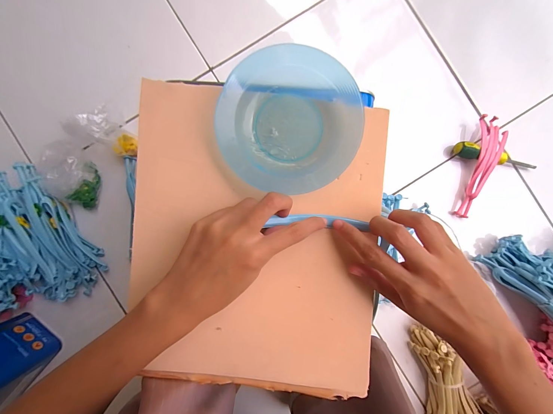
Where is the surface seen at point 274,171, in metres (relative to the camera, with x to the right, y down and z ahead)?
(-0.002, -0.033, 0.232)

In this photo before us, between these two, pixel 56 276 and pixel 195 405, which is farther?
pixel 56 276

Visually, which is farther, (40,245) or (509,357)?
(40,245)

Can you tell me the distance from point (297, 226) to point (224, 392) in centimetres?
20.9

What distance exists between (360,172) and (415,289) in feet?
0.372

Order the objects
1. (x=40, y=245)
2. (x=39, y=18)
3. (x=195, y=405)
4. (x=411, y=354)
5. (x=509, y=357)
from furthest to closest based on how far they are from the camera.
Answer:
(x=39, y=18), (x=411, y=354), (x=40, y=245), (x=195, y=405), (x=509, y=357)

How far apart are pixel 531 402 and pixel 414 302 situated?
104 millimetres

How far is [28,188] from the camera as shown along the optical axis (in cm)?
41.1

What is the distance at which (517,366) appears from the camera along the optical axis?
0.189 m

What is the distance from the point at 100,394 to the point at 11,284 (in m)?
0.375

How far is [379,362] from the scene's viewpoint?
0.290m

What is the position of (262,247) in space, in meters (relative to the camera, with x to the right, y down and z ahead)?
(-0.011, 0.033, 0.199)

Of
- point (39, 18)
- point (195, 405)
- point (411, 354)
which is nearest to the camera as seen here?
point (195, 405)

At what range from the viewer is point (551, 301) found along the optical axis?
1.383 feet

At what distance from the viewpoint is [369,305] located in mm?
243

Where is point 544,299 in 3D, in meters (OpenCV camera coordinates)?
(0.459, 0.158, 0.427)

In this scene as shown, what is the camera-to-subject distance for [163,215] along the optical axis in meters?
0.242

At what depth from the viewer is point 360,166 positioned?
0.245 m

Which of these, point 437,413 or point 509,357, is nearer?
point 509,357

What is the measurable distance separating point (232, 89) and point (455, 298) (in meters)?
0.253

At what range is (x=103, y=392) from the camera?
0.650 feet

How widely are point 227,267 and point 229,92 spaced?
15.4 cm

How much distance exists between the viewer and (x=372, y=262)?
0.209m
